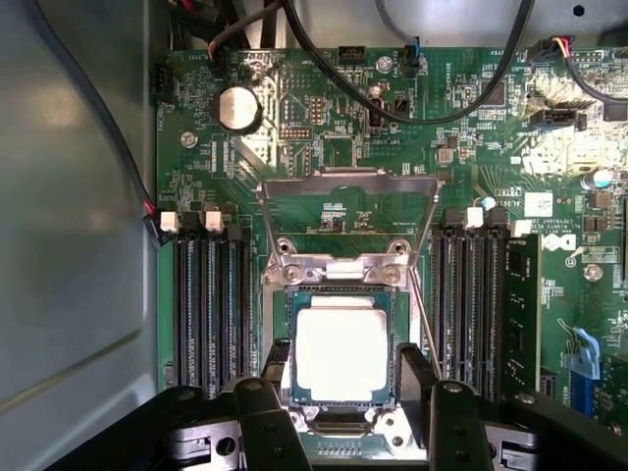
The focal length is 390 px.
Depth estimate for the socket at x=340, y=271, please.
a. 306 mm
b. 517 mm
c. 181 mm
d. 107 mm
c. 181 mm
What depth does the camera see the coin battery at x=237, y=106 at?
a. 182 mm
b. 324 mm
a. 182 mm
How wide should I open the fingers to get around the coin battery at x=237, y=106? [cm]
2.5 cm
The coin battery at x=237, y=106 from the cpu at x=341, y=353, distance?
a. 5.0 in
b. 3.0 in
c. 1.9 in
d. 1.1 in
a. 5.0 in
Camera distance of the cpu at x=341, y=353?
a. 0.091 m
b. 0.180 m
b. 0.180 m
